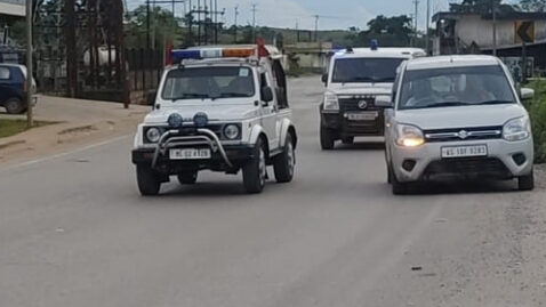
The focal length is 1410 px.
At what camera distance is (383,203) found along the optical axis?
696 inches

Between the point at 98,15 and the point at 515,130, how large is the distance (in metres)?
48.7

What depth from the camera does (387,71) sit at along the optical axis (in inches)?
1167

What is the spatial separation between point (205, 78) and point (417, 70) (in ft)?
9.83

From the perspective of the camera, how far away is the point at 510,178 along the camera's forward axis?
61.0 ft

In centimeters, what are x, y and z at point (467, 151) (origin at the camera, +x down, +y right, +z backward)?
(-3, 247, -1788)

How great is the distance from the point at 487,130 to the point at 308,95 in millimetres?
55881

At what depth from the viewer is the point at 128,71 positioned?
6499cm

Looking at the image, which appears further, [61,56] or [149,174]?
[61,56]

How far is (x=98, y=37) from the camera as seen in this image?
65.1 m

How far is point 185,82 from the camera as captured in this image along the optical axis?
785 inches

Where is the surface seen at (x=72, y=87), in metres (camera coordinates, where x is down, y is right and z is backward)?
(-2.94, -8.91, -62.39)

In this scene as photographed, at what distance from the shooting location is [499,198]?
706 inches

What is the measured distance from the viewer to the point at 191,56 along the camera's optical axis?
20.4 m

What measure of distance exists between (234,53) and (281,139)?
1.48m

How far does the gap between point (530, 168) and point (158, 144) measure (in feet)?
16.0

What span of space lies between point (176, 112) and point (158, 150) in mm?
665

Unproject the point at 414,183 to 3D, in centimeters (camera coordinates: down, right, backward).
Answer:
(39, 184, -1846)

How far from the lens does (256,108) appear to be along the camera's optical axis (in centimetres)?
1921
